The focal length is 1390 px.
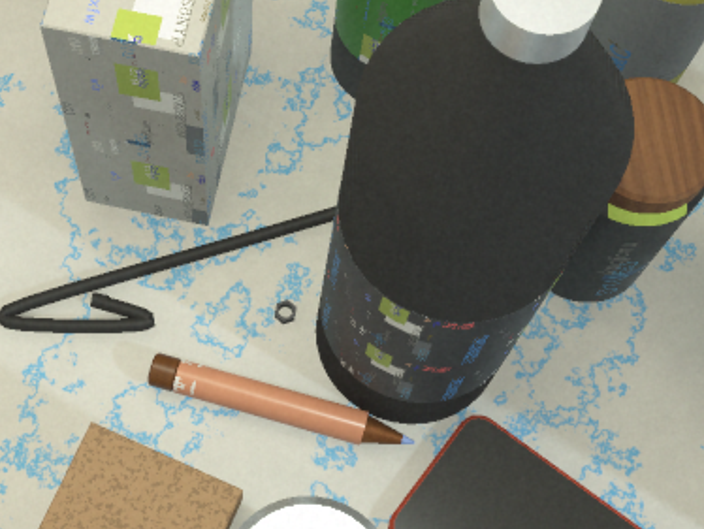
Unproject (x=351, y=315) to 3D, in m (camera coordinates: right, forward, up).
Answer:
(-0.001, 0.556, -0.020)

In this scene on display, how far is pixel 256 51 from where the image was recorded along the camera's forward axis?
2.336 feet

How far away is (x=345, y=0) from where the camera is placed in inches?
25.23

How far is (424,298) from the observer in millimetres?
489

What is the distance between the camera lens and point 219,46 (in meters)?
0.570

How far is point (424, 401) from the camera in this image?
612 mm

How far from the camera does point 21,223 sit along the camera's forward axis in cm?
67.0

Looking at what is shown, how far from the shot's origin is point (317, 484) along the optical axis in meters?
0.638

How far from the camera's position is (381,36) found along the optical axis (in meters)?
0.640

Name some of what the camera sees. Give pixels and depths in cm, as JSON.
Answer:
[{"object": "marker", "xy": [270, 401], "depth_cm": 63.3}]
